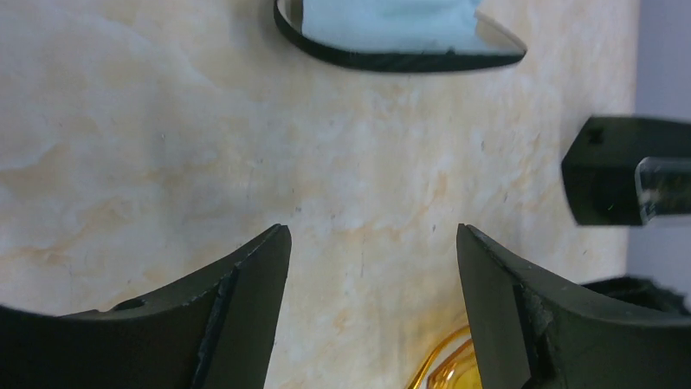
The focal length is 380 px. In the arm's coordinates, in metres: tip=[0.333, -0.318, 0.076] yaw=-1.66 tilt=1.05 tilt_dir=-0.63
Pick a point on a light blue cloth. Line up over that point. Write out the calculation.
Light blue cloth: pixel (367, 15)
Spot straight below the gripper: (296, 221)
Offset right in the picture ≈ 0.030 m
Offset up in the picture ≈ 0.107 m
Picture right, in the arm's axes = (cos(yaw), sin(yaw)) = (cos(-1.66), sin(-1.66)) = (-0.089, -0.996)
Picture up, in the arm's axes = (-sin(yaw), cos(yaw)) = (0.996, -0.089)
Move = offset right · picture right + offset up · picture up = 0.030 · (-0.089, -0.996) + 0.107 · (0.996, -0.089) = (0.104, -0.039) m
Goal = tip + move = (0.333, -0.318) + (0.104, -0.039) = (0.437, -0.357) m
Length of the move = √(0.104² + (-0.039)²) = 0.111 m
Lined up to begin with (within 0.02 m)? 0.111 ≥ 0.02, so no
